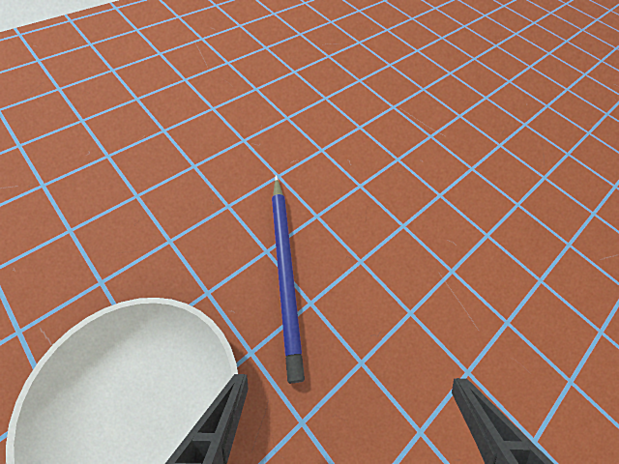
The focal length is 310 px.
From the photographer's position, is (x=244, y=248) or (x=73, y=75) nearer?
(x=244, y=248)

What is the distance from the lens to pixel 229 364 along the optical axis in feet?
0.514

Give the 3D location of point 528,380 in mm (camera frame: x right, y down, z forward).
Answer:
(134, 91, 189)

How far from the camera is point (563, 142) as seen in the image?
296 millimetres

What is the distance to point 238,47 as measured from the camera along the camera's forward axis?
1.040 feet

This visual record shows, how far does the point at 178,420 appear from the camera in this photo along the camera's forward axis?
0.160 metres

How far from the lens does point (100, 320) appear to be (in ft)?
0.533

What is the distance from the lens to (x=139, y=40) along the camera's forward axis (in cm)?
30.8

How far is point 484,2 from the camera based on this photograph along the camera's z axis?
0.413 m

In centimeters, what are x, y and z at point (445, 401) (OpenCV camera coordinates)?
(7.9, 9.8, 17.9)

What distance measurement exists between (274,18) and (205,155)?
0.687 ft

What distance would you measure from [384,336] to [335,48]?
0.297 m

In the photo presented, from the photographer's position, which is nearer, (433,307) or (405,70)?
(433,307)

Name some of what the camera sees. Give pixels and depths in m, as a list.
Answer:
- bowl (121, 387): 0.164 m
- pen (286, 289): 0.192 m

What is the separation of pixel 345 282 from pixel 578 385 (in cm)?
15.5

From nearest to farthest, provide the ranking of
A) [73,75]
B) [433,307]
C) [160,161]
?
[433,307] < [160,161] < [73,75]

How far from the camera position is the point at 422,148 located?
0.899 ft

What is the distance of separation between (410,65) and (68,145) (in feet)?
1.078
